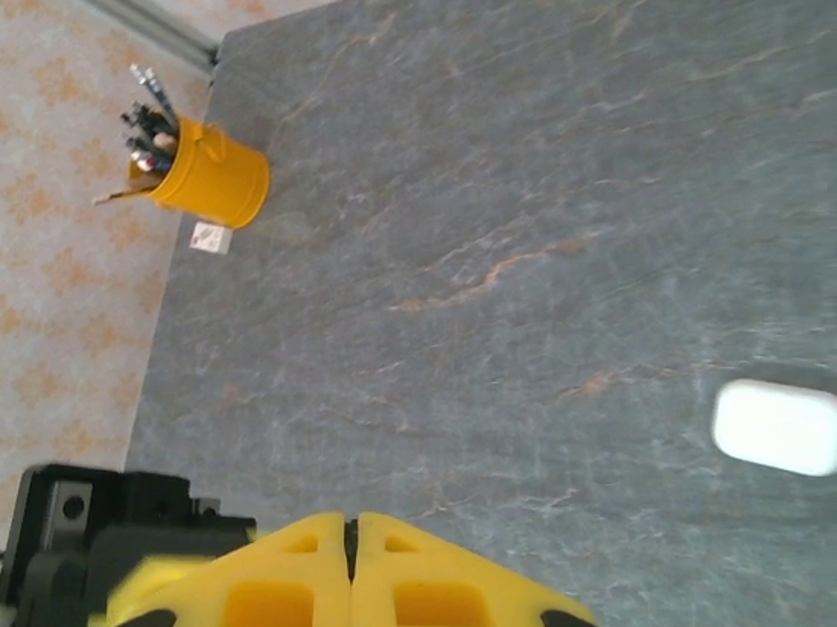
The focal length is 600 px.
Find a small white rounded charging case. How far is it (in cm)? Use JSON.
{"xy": [772, 426], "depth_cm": 31.6}
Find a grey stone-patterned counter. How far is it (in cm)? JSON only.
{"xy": [504, 187], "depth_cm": 46.5}
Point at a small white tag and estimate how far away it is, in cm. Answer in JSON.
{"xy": [213, 238], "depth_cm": 68.1}
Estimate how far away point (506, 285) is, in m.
0.45
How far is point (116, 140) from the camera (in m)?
0.75
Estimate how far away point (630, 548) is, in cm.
36.6
